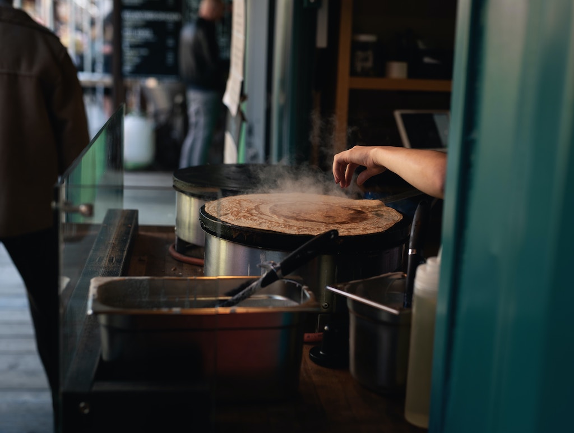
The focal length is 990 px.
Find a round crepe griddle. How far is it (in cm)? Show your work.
Position in the image: (303, 220)
Edge pixels: (199, 215), (408, 224)
Span in the image = √((408 − 199)² + (224 − 215)²) = 209 px
Actual span ≈ 40.5 cm
Distance = focal length × actual span / span in the image = 990 × 40.5 / 209 = 191.8 cm
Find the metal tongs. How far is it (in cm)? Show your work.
Position in the image: (281, 267)
Edge pixels: (215, 305), (338, 232)
Span in the image = √((338 − 215)² + (305 − 232)²) = 143 px
Actual span ≈ 22.7 cm
Distance = focal length × actual span / span in the image = 990 × 22.7 / 143 = 157.2 cm
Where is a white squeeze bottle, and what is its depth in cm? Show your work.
Position in the image: (422, 342)
Edge pixels: (415, 425), (429, 258)
Span in the image = √((429 − 415)² + (425 − 258)²) = 168 px
Actual span ≈ 24.7 cm
Distance = focal length × actual span / span in the image = 990 × 24.7 / 168 = 145.6 cm
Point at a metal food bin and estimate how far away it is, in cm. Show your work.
Position in the image: (203, 332)
Edge pixels: (88, 313), (301, 345)
Span in the image = √((301 − 88)² + (345 − 313)²) = 215 px
Actual span ≈ 32.3 cm
Distance = focal length × actual span / span in the image = 990 × 32.3 / 215 = 148.7 cm
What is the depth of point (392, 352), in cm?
150.0
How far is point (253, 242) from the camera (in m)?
1.80
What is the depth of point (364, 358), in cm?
154.5
